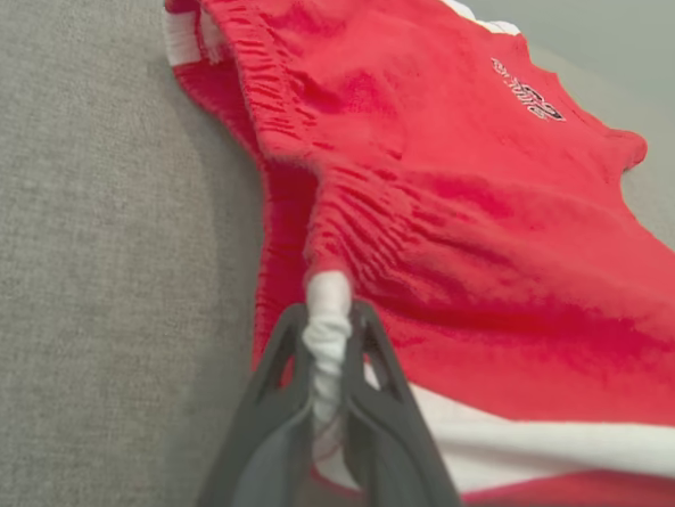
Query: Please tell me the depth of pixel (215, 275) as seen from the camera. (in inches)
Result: 7.0
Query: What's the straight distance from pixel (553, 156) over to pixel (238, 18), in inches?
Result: 7.0
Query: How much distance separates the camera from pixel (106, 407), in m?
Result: 0.142
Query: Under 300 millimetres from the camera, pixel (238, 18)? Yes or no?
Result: Yes
